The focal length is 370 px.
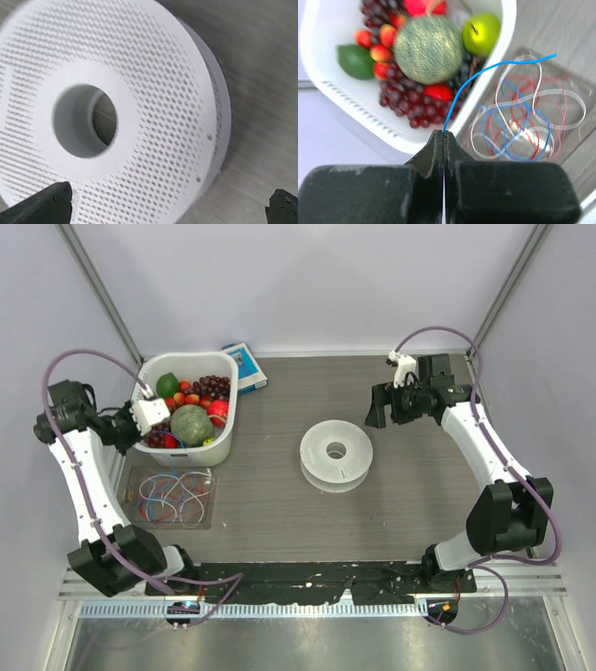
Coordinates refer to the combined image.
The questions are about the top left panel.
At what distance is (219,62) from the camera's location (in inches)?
12.16

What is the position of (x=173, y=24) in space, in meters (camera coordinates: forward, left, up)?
(0.253, -0.017, 0.057)

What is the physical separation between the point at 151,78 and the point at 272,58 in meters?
0.104

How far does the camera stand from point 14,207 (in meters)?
0.117

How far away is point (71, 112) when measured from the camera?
31.6cm

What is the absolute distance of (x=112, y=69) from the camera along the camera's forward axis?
27.0 cm

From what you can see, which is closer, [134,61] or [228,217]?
[134,61]

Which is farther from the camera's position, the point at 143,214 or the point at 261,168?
the point at 261,168

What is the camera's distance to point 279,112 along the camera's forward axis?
0.959 feet

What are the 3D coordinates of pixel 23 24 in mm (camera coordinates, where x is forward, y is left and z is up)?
(294, 94, 65)

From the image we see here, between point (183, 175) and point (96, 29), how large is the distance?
0.119m

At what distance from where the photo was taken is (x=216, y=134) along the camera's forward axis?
0.245m

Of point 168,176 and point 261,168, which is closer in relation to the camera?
point 168,176

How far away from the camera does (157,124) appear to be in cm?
25.9

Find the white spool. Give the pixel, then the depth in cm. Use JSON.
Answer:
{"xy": [154, 92], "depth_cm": 25.9}

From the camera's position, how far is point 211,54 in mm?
310

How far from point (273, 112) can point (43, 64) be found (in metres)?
0.182
